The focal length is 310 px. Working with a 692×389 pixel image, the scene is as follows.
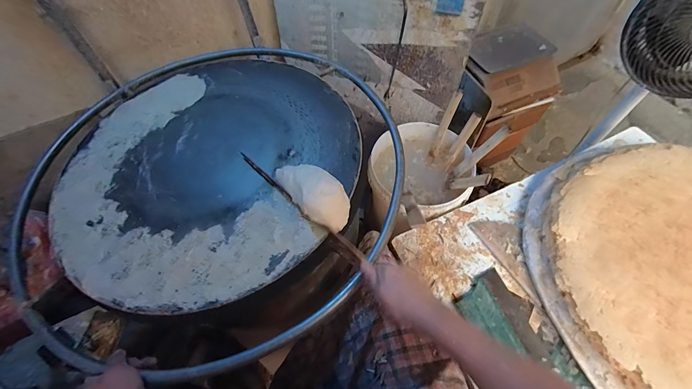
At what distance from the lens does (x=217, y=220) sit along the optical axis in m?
0.572

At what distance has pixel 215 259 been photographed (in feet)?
1.762

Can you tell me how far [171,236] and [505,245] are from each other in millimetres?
703

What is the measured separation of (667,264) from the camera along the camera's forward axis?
1.966 ft

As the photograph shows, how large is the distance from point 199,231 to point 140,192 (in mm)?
168

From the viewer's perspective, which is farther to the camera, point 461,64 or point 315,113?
point 461,64

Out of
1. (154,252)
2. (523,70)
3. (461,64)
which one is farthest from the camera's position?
(523,70)

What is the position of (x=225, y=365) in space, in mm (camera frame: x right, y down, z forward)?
(-180, 256, 460)

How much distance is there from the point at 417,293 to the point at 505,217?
462mm

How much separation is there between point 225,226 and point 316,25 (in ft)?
2.354

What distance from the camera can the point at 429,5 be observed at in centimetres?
80.6

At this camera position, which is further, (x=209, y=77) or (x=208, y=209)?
(x=209, y=77)

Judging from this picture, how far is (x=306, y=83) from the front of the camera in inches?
29.48

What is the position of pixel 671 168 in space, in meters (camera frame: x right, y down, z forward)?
(0.735, -0.059, 0.694)

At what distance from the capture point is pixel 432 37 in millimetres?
862

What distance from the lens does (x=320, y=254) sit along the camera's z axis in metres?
0.542

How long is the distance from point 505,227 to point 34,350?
1105mm

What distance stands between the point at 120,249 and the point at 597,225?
94.8 cm

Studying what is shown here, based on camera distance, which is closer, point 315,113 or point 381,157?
point 315,113

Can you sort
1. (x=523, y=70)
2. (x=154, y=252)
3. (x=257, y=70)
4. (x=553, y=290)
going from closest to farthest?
(x=154, y=252)
(x=553, y=290)
(x=257, y=70)
(x=523, y=70)

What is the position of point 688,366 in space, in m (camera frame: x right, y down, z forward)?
(0.560, 0.281, 0.503)

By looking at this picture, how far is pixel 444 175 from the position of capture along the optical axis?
2.884 ft

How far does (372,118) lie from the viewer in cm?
113.6
